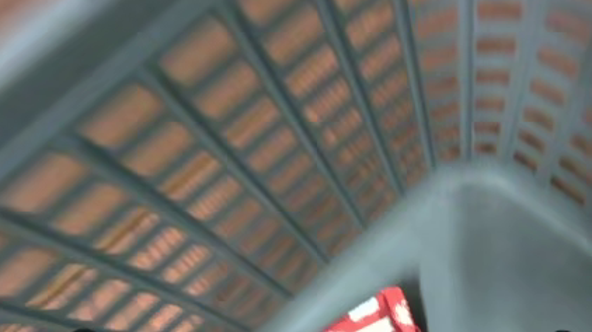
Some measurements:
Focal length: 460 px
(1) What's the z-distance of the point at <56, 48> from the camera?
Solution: 0.140 m
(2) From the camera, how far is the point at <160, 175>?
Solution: 0.189 m
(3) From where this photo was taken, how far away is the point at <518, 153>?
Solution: 0.289 m
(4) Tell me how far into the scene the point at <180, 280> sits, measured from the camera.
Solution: 0.237 m
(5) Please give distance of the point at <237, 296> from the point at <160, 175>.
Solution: 0.118 m
